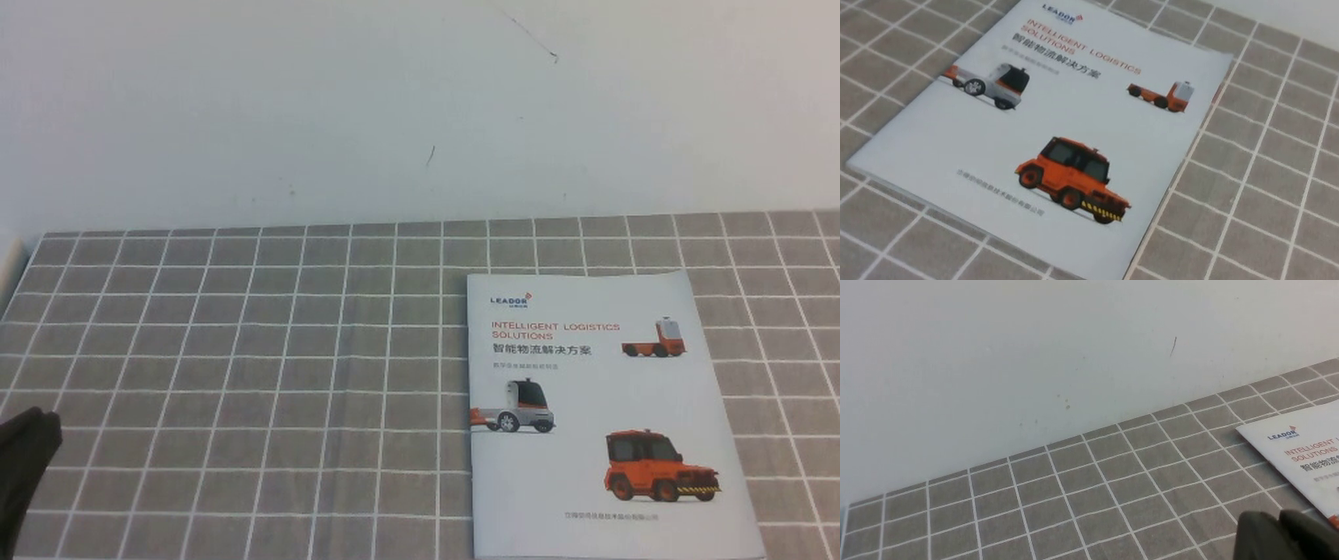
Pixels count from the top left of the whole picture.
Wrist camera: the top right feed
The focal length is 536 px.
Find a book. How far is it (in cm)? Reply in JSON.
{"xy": [1050, 117], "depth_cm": 45.1}
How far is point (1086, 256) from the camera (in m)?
0.373
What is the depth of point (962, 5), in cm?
53.0
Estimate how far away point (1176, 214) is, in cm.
40.9
